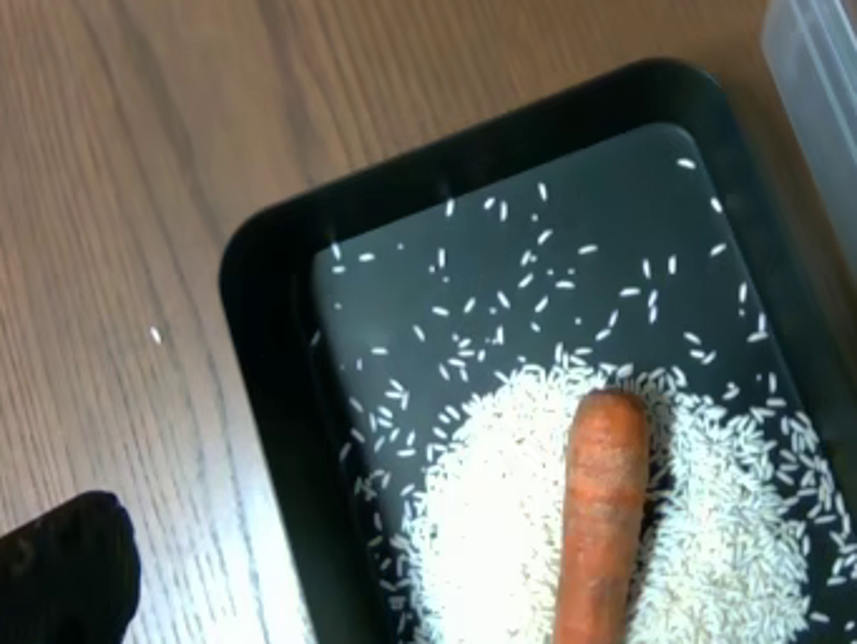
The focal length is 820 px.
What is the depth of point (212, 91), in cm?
34.4
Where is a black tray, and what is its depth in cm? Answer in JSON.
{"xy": [586, 157], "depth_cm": 31.1}
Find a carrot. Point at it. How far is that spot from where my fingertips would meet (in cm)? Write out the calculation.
Where the fingertips would meet: pixel (503, 534), depth ~ 9.5 cm
Carrot: pixel (609, 449), depth ~ 26.6 cm
Ahead = object depth - fingertip depth = 26.6 - 9.5 = 17.1 cm
Right of the fingertips ~ 3.3 cm
Down from the fingertips ~ 3.3 cm
Distance = sqrt(ahead**2 + right**2 + down**2) = sqrt(17.1**2 + 3.3**2 + 3.3**2) = 17.7 cm
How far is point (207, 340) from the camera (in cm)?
32.8
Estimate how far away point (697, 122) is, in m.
0.29
